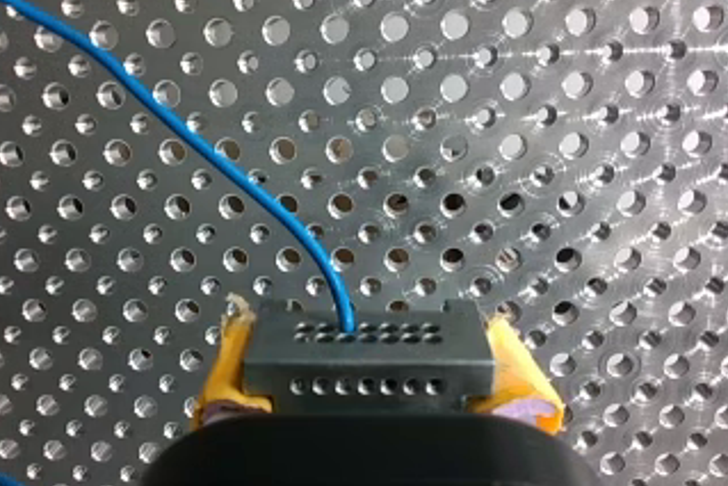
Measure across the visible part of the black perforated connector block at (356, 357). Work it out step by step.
Real span ≈ 4.0 cm
Edges: (245, 357), (491, 357)
Apparent span = 491 - 245 = 246 px
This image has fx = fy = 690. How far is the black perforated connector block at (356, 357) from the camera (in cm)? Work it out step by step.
Distance = focal length × real span / apparent span = 690 × 4.0 / 246 = 11.2 cm
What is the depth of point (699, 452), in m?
0.258
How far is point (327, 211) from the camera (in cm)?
24.7
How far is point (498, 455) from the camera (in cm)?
7.8
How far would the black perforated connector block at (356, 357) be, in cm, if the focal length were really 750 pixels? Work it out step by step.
Distance = focal length × real span / apparent span = 750 × 4.0 / 246 = 12.2 cm
